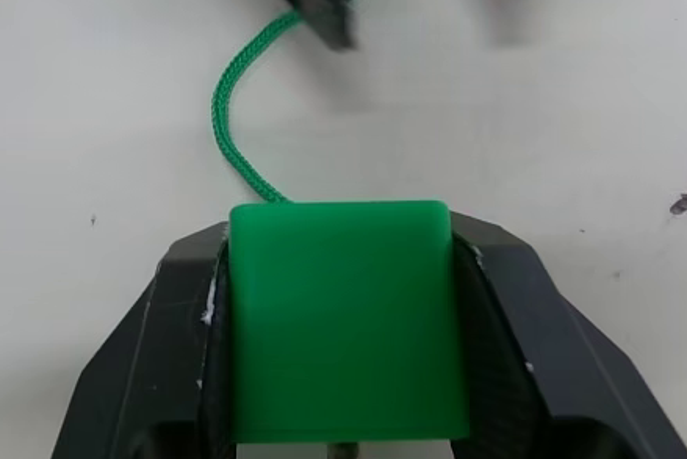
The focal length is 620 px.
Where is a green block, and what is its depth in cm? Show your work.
Position in the image: (345, 320)
Endpoints: (346, 203), (351, 441)
Span in the image = √((351 - 346)² + (441 - 203)²) = 238 px
Physical span ≈ 3.0 cm
Distance = focal length × physical span / span in the image = 620 × 3.0 / 238 = 7.8 cm
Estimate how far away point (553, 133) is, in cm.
10.5
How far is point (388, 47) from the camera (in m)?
0.11
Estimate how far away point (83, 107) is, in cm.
11.0
